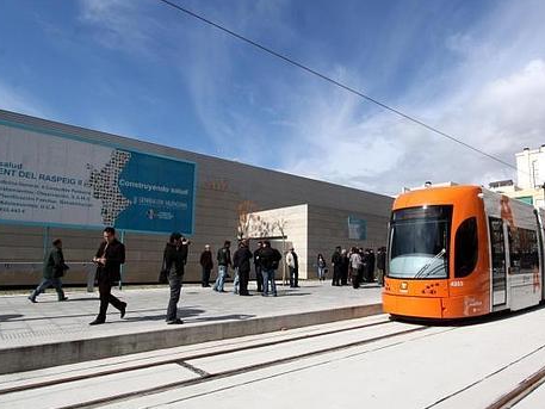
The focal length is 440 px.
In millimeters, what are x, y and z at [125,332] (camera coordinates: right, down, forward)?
(-2325, 2031, 7120)

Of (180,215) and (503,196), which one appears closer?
(503,196)

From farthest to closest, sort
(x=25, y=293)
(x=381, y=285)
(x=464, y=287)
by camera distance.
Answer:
(x=381, y=285), (x=25, y=293), (x=464, y=287)

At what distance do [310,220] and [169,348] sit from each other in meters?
22.6

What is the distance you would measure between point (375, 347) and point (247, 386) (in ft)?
9.69

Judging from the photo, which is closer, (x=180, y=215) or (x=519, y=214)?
(x=519, y=214)

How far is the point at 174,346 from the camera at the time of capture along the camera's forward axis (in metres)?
7.52

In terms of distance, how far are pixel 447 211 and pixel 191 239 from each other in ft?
53.8

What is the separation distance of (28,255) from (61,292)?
853cm

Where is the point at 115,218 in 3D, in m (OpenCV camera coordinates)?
(-5.62, 0.51, 16.06)

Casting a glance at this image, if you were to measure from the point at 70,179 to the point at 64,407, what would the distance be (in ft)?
39.6

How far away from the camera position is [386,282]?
10280mm

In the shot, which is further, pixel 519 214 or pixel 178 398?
pixel 519 214

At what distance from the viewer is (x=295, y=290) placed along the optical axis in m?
18.0

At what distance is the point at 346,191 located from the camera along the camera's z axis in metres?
57.9

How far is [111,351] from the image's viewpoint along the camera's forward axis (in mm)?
6768

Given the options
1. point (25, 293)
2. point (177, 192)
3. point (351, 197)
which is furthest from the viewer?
point (351, 197)

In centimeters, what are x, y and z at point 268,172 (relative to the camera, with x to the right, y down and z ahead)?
(-38, -384, 5275)

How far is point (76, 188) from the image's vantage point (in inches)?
601

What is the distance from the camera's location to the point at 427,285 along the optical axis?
30.6 feet

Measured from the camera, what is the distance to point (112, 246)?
8424mm

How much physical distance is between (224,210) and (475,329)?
1764 centimetres

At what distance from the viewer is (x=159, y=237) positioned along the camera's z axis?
2267cm
